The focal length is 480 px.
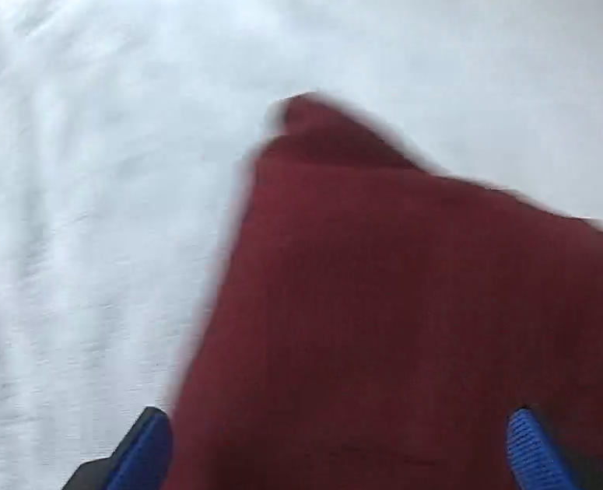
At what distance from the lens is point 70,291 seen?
0.195 m

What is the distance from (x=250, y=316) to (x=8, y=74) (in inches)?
8.03

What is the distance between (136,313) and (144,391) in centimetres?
3.5

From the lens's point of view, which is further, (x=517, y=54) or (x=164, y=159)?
(x=517, y=54)

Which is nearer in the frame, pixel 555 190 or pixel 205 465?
pixel 205 465

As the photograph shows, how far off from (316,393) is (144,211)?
0.409 ft

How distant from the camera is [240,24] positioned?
320mm

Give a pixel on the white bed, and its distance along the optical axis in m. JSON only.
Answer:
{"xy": [31, 217], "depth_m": 0.193}

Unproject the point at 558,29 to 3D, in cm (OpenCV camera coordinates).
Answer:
(35.6, -31.5, 56.8)

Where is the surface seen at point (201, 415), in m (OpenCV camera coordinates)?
(-0.034, 0.056, 0.151)

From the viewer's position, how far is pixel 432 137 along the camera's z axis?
1.060 feet

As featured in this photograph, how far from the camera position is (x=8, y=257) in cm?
18.2

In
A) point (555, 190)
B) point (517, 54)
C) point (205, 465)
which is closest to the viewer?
point (205, 465)

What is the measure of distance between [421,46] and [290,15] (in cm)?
12.4

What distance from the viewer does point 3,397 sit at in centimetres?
16.3

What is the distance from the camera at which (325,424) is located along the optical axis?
15.0cm

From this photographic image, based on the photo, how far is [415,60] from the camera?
14.85 inches

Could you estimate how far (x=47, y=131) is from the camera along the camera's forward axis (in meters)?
0.218

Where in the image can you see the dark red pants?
(420, 357)
